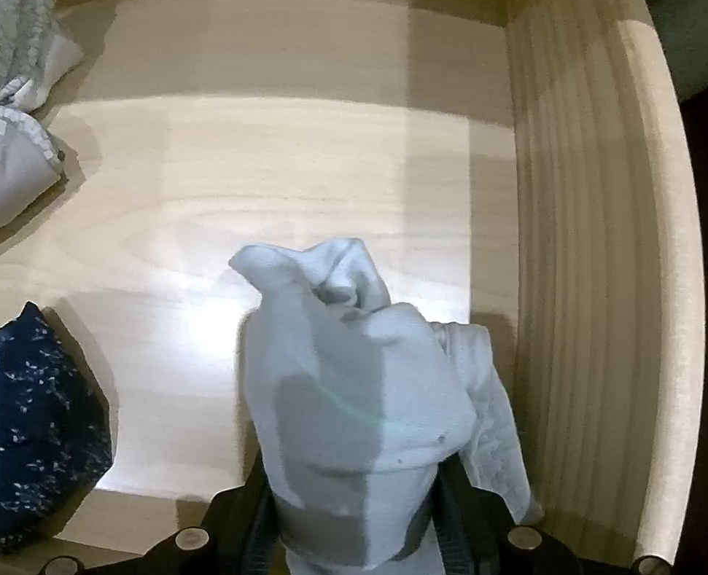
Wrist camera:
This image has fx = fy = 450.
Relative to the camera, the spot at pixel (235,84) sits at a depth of 132 mm.
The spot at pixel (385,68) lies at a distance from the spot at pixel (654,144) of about 88 mm.
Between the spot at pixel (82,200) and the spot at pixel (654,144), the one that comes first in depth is the spot at pixel (654,144).
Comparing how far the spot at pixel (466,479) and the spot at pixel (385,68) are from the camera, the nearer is the spot at pixel (466,479).
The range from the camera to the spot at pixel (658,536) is 80 mm.
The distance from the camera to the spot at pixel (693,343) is 86 mm.
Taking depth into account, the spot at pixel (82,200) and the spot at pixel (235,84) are 61 mm apart.
